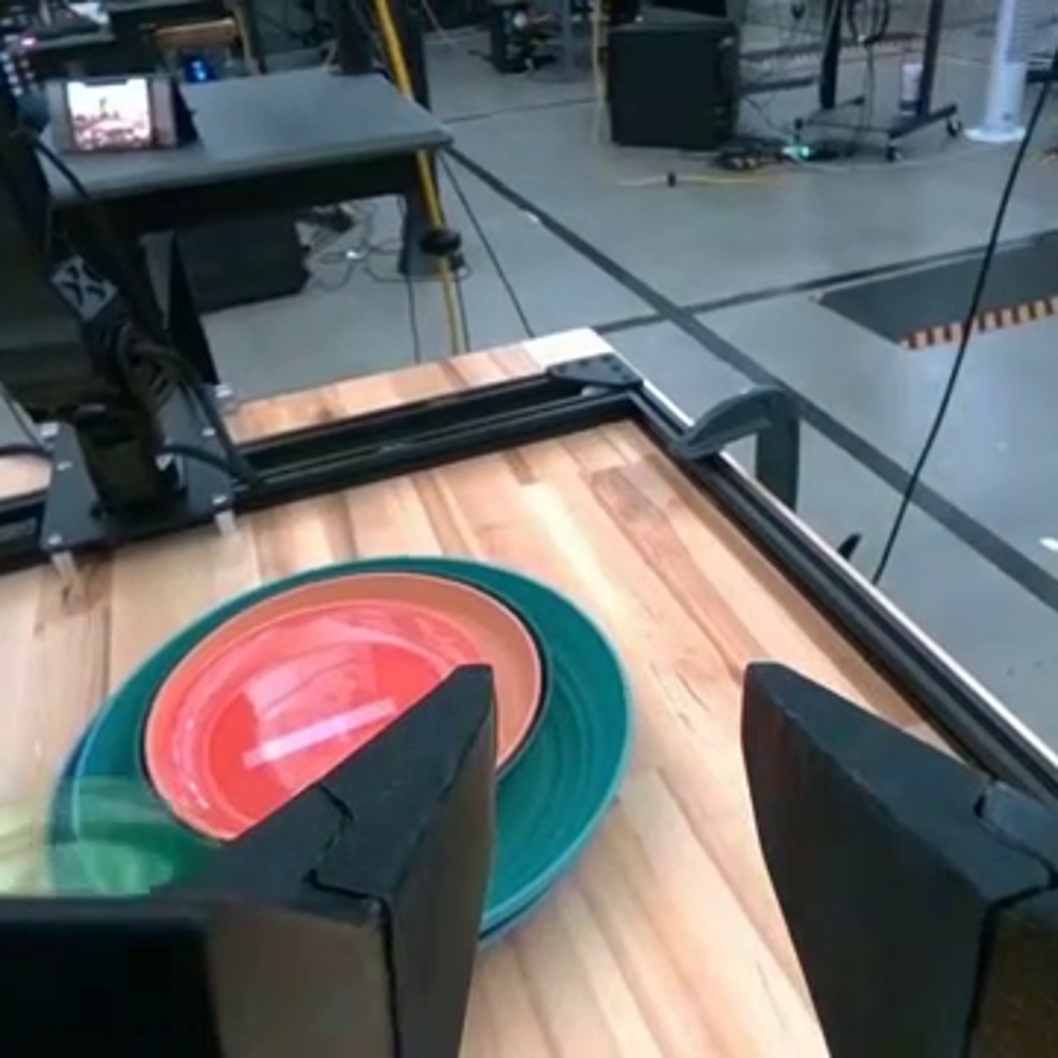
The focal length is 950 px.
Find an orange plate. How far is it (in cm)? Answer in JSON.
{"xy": [292, 686], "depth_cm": 47.8}
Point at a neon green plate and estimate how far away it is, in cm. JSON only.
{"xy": [559, 783], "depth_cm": 40.5}
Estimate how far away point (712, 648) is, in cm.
51.3
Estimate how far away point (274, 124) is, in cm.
105.3
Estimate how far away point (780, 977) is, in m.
0.359
